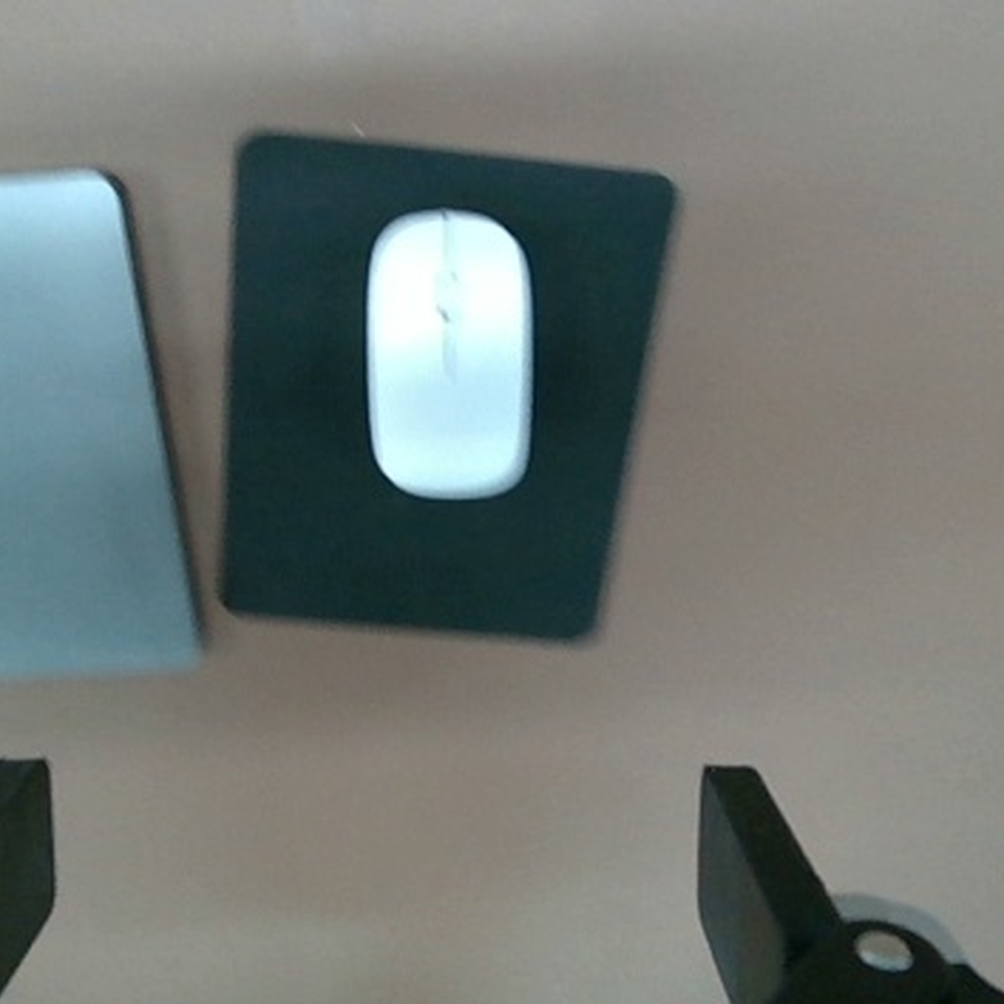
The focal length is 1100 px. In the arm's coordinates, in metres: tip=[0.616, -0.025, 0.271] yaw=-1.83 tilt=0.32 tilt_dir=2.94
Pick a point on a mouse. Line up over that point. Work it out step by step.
Mouse: at (446, 353)
Going straight down, the gripper lands at: (404, 263)
Error right in the image: about 0.015 m
Error up in the image: about -0.034 m
Image right, in the arm's axes = (cos(yaw), sin(yaw)) = (cos(-1.83), sin(-1.83)) = (-0.256, -0.967)
Image up, in the arm's axes = (-sin(yaw), cos(yaw)) = (0.967, -0.256)
Move = error right * image right + error up * image up = 0.015 * (-0.256, -0.967) + (-0.034) * (0.967, -0.256) = (-0.037, -0.006) m
Goal = tip + move = (0.616, -0.025) + (-0.037, -0.006) = (0.579, -0.031) m
Distance to move = sqrt((-0.037)^2 + (-0.006)^2) = 0.037 m
Already lined up (within 0.02 m)? 0.037 >= 0.02, so no
